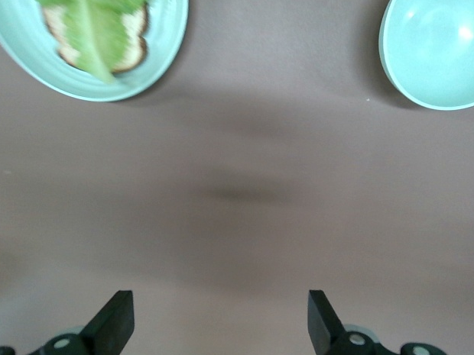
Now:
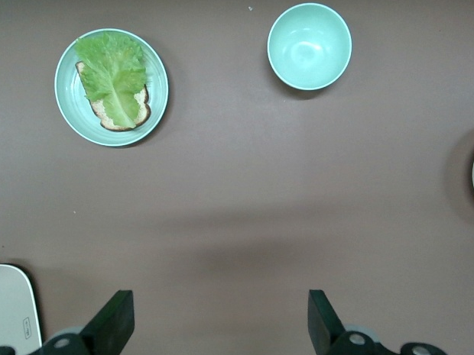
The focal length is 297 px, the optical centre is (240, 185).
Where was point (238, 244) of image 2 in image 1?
[231, 272]
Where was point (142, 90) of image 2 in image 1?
[138, 11]
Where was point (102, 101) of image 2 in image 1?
[61, 12]
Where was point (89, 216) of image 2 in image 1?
[30, 184]
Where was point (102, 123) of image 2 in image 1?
[59, 50]
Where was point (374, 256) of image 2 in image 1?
[394, 324]
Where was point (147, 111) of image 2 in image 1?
[142, 51]
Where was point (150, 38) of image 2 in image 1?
out of view
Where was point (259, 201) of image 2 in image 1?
[277, 229]
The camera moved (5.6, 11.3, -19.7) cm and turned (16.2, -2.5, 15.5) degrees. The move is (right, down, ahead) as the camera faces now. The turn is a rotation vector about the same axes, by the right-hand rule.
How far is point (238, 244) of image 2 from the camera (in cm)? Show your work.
Match in image 1: (231, 272)
Lens distortion: small
Corrected for the turn = (231, 272) rotated by (-16.2, 2.5, -15.5) degrees = (283, 371)
Disparity in y = 371 - 244 = 127 px
Pixels from centre = 371 - 185 = 186 px
Depth = (focal length * move down - pixels from centre * move ahead) / disparity = (297 * 11.3 - 186 * (-19.7)) / 127 = (3356.1 - (-3664.2)) / 127 = 7020.3 / 127 = 55.3 cm
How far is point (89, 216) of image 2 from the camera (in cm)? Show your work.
Match in image 1: (30, 184)
Lens distortion: small
Corrected for the turn = (30, 184) rotated by (-16.2, 2.5, -15.5) degrees = (55, 326)
Disparity in y = 326 - 216 = 110 px
Pixels from centre = 326 - 185 = 141 px
Depth = (focal length * move down - pixels from centre * move ahead) / disparity = (297 * 11.3 - 141 * (-19.7)) / 110 = (3356.1 - (-2777.7)) / 110 = 6133.8 / 110 = 55.8 cm
